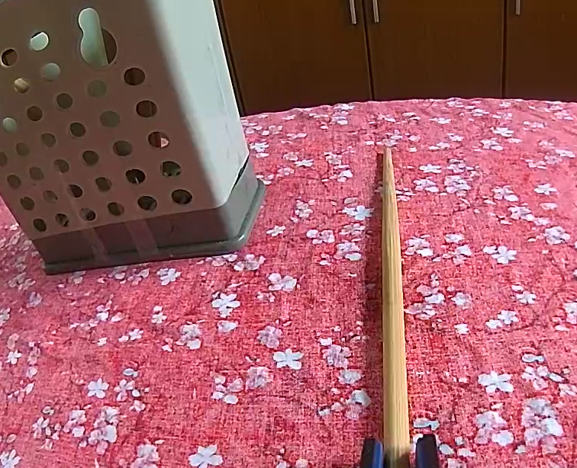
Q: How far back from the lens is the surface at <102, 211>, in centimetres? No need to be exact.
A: 21 centimetres
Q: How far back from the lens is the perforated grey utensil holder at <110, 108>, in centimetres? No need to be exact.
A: 17 centimetres
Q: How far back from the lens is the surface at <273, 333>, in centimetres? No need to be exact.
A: 16 centimetres
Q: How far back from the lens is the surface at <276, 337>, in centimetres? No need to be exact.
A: 16 centimetres
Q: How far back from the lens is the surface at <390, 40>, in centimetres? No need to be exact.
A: 119 centimetres
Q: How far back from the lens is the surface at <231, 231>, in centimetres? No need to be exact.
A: 21 centimetres
